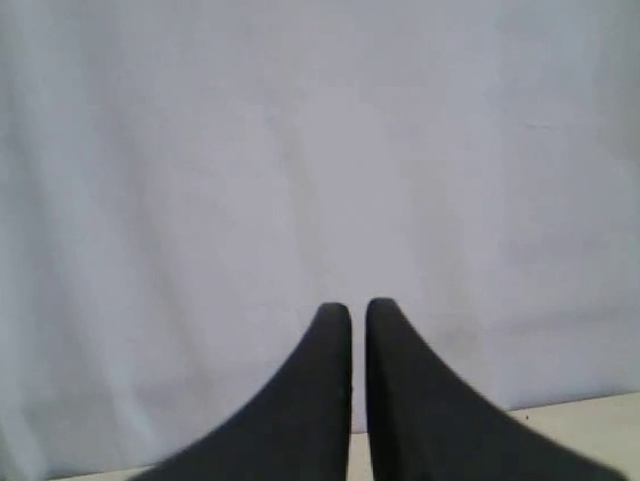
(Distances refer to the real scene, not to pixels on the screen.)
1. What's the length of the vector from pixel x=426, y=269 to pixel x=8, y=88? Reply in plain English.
About 53cm, straight-line.
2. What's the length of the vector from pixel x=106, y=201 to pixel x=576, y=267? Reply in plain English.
About 58cm, straight-line.
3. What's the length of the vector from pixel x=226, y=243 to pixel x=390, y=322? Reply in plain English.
About 61cm, straight-line.
